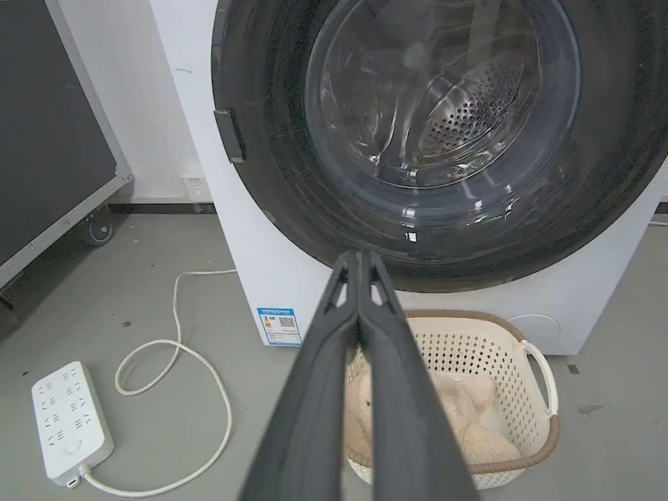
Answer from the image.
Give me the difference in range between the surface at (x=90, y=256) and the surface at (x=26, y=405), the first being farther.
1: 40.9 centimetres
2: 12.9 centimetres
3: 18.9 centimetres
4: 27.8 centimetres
1

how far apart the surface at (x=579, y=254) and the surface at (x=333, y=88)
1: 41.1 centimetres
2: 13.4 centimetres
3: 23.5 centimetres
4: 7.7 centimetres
1

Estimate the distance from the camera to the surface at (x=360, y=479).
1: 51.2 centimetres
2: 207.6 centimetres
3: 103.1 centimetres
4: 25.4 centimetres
1

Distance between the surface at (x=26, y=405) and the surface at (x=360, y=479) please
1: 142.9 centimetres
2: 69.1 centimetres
2

